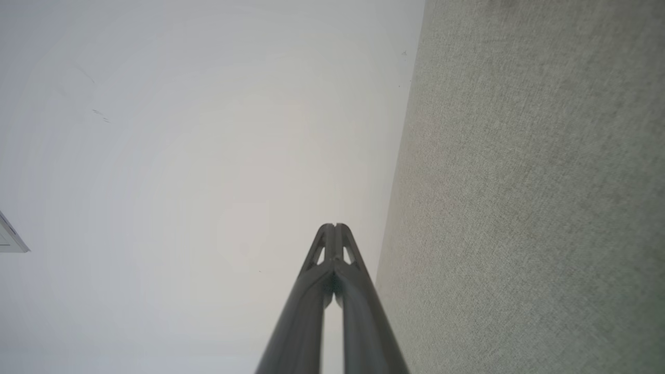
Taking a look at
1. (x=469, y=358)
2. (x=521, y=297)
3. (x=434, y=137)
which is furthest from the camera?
(x=434, y=137)

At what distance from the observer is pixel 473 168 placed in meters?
0.194

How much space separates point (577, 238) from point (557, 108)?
0.214ft

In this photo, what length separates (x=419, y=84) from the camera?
32.3cm

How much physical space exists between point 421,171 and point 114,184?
0.615m

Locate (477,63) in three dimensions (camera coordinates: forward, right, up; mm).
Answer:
(190, 110, 93)

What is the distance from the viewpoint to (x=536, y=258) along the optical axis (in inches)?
5.44

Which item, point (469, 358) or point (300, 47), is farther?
point (300, 47)

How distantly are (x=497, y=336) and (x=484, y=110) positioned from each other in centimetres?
15.5

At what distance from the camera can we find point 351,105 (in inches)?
21.69

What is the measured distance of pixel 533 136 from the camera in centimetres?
14.0

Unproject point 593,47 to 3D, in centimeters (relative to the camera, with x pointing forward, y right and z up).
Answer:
(10.7, 11.6, 6.2)

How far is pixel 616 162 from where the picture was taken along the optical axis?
0.326ft

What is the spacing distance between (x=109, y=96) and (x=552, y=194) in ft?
2.139

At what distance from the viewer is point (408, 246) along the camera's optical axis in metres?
0.332

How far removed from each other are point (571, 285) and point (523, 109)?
97 mm

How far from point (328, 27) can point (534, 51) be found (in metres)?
0.449

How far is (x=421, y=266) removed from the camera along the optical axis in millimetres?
287

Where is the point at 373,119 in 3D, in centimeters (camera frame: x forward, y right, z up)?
(58.3, 9.6, 15.2)

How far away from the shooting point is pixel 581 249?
4.50 inches

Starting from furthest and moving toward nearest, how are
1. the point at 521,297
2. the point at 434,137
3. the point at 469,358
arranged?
the point at 434,137 → the point at 469,358 → the point at 521,297

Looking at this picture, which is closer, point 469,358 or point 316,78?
point 469,358

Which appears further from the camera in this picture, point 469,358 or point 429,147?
point 429,147
